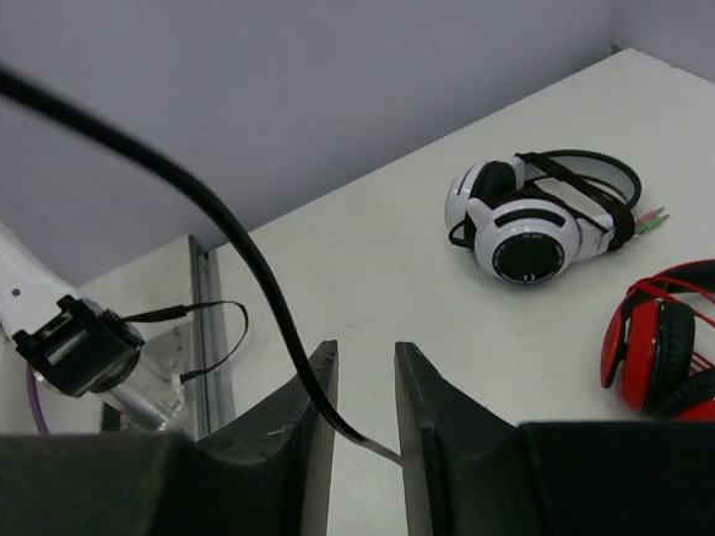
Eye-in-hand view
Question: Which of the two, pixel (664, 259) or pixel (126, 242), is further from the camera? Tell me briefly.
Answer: Pixel (126, 242) is the more distant one.

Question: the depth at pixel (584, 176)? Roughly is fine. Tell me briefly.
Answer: Pixel (584, 176) sits about 54 centimeters away.

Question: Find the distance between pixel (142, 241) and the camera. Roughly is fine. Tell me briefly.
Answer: Close to 75 centimeters.

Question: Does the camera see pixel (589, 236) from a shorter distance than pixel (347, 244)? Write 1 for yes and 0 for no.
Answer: 1

